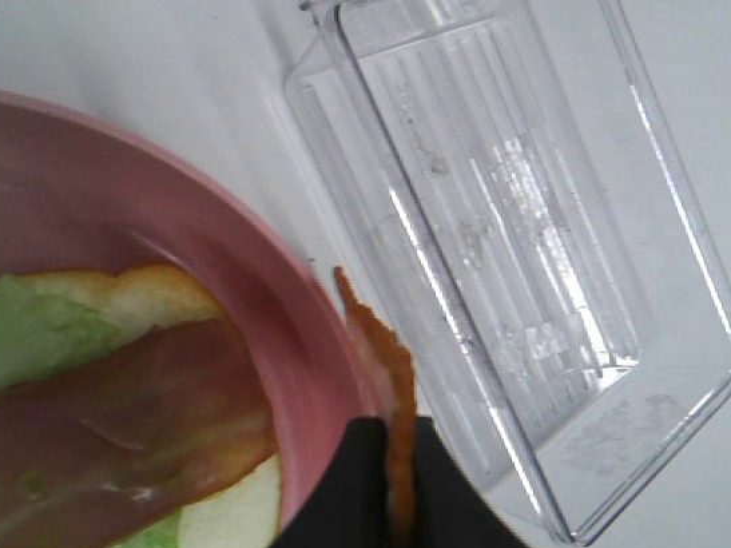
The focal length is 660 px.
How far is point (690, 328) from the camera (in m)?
0.31
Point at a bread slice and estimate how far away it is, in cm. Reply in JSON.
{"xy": [226, 528], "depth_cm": 17.1}
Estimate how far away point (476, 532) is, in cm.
8.0
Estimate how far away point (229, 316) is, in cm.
19.0
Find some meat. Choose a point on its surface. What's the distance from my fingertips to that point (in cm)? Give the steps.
Where the fingertips would meet: pixel (385, 464), depth ≈ 12.1 cm
Meat: pixel (78, 457), depth ≈ 15.3 cm
Forward = object depth - fingertip depth = 15.3 - 12.1 = 3.2 cm
Right of the fingertips ≈ -7.1 cm
Down from the fingertips ≈ 0.7 cm
Distance = √(forward² + right² + down²) = √(3.2² + (-7.1)² + 0.7²) = 7.8 cm
